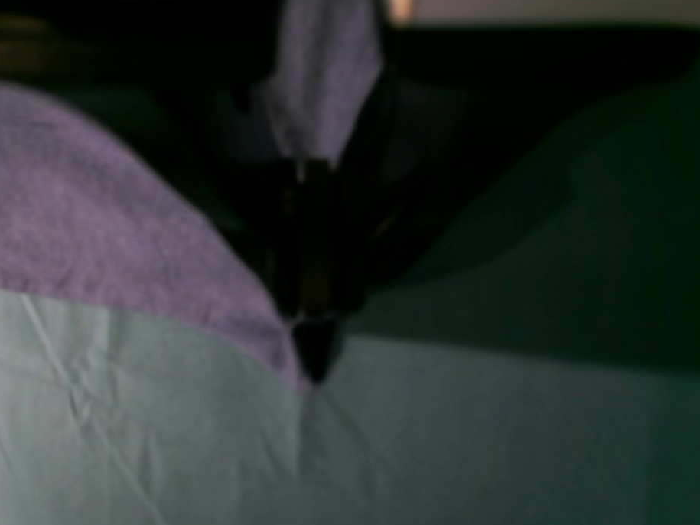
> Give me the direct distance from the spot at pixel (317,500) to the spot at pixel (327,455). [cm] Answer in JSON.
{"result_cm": 2}
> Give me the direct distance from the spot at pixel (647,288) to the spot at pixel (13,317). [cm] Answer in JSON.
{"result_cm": 35}
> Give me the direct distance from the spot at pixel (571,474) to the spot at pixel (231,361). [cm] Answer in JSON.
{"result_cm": 13}
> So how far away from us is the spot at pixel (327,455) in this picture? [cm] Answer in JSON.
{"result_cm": 15}
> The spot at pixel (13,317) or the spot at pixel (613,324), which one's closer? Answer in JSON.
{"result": "spot at pixel (613,324)"}
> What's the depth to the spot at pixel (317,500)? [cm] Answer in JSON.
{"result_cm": 16}
